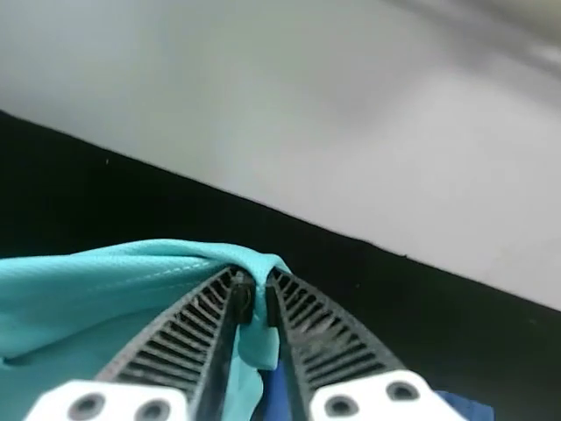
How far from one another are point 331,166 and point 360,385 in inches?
12.09

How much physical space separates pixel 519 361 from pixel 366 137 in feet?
0.893

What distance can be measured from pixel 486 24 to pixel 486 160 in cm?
12.7

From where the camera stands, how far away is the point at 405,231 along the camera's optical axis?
16.70 inches

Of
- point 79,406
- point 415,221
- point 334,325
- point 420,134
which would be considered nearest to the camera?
point 79,406

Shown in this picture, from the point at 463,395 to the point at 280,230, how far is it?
0.225 meters

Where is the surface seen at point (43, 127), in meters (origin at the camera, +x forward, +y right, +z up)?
(0.418, -0.243, 0.080)

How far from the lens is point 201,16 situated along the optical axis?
275mm

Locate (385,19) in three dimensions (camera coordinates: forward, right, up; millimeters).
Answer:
(250, 68, 116)

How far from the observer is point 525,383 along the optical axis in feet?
1.244

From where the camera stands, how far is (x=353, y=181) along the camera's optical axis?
1.256 feet

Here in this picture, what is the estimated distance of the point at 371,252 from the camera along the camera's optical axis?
1.400 feet

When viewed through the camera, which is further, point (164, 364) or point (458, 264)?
point (458, 264)

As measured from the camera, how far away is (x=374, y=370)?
85mm

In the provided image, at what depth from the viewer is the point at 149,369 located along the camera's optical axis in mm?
86

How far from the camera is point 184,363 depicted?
0.286 ft

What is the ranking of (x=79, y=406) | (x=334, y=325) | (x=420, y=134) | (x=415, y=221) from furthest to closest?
(x=415, y=221) > (x=420, y=134) > (x=334, y=325) > (x=79, y=406)

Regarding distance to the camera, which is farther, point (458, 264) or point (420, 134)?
point (458, 264)

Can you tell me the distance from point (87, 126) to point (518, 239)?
0.442 m

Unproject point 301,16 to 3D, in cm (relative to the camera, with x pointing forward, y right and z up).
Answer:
(25.9, 1.7, 12.2)

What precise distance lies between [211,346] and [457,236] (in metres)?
0.378

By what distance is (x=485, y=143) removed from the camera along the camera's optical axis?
12.47 inches

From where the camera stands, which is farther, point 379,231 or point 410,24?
point 379,231
